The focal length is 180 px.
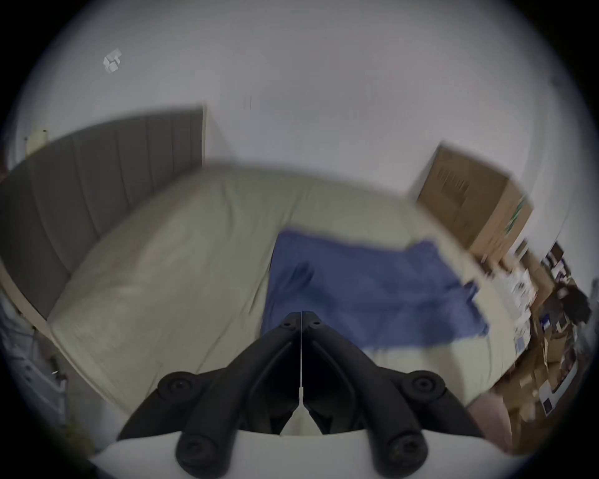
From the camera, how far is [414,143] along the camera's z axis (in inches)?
34.76

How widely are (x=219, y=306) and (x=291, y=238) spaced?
0.251m

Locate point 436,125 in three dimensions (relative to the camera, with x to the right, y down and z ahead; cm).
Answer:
(90.6, -76.2, 77.2)

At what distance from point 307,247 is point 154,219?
1.575 feet

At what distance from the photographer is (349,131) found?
883 mm

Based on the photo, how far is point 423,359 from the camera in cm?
24.8

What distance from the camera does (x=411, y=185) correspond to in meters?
1.073

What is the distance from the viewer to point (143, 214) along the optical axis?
0.441m

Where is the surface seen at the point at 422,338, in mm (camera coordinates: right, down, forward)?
(266, 212, 285)

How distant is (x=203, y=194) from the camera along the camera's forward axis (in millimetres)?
596

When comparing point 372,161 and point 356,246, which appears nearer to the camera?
point 356,246

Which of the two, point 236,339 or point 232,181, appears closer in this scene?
point 236,339

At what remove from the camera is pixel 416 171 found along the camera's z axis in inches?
39.30

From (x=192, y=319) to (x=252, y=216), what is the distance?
1.131ft

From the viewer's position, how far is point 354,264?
1.412 feet

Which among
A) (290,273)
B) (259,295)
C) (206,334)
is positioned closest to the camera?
(206,334)

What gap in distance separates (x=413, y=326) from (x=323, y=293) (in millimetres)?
220

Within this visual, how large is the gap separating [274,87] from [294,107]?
0.170 meters

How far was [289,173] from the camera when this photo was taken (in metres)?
0.935

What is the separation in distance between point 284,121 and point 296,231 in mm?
746

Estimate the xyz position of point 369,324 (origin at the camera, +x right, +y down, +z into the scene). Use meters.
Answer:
(0.135, 0.164, 0.303)

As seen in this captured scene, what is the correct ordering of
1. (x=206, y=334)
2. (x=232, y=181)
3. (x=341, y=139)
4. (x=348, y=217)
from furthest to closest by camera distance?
1. (x=341, y=139)
2. (x=232, y=181)
3. (x=348, y=217)
4. (x=206, y=334)

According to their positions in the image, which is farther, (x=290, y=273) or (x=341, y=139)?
(x=341, y=139)
